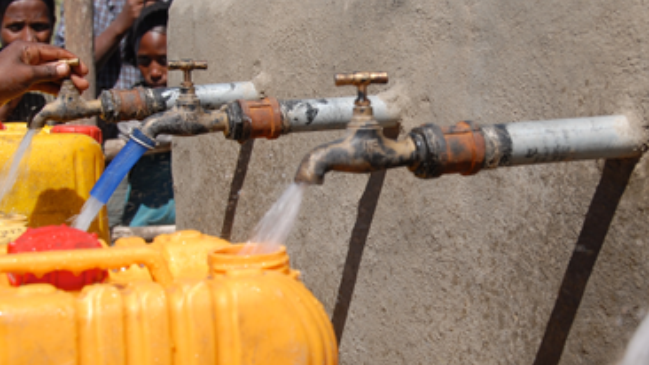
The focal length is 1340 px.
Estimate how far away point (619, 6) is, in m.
0.92
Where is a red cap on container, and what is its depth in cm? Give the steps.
Pixel: (52, 245)
Edge pixels: (7, 247), (105, 271)
Span in the image = √((105 - 7)² + (271 - 247)²) = 101 px
Real span ≈ 7.1 cm
Depth = focal length · real span / span in the image = 1340 · 7.1 / 101 = 94.2 cm
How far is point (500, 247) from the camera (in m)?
1.04
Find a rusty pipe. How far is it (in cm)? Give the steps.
Pixel: (522, 144)
Edge pixels: (421, 151), (642, 135)
Span in the image = √((642 - 421)² + (151 - 135)²) = 222 px
Real span ≈ 14.6 cm
Depth = focal length · real span / span in the image = 1340 · 14.6 / 222 = 88.1 cm
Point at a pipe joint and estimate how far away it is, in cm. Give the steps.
Pixel: (449, 149)
Edge pixels: (419, 155), (484, 146)
Span in the image = √((484 - 419)² + (155 - 146)²) = 66 px
Real span ≈ 4.3 cm
Depth = focal length · real span / span in the image = 1340 · 4.3 / 66 = 87.3 cm
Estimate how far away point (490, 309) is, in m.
1.06
